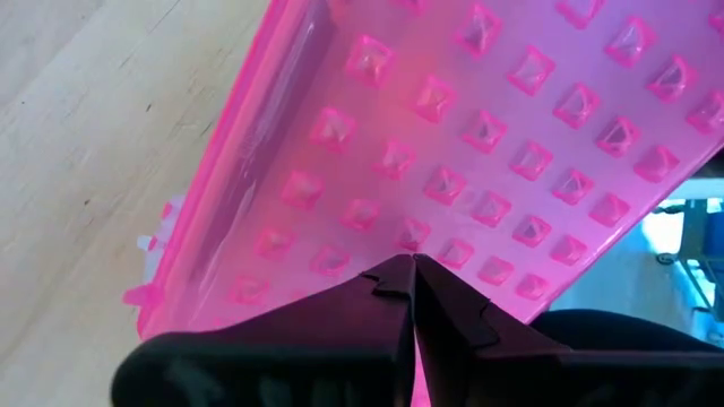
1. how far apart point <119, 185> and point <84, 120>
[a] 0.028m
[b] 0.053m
a
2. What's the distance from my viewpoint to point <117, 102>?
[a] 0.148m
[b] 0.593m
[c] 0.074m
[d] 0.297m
a
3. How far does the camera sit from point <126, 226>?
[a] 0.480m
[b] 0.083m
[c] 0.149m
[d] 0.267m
c
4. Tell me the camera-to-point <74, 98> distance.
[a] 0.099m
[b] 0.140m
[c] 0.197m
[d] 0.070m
b
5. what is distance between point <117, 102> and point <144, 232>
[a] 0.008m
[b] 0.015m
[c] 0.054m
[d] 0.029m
c
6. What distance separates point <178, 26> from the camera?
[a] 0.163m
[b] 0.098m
a
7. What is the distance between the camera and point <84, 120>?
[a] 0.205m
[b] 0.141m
b
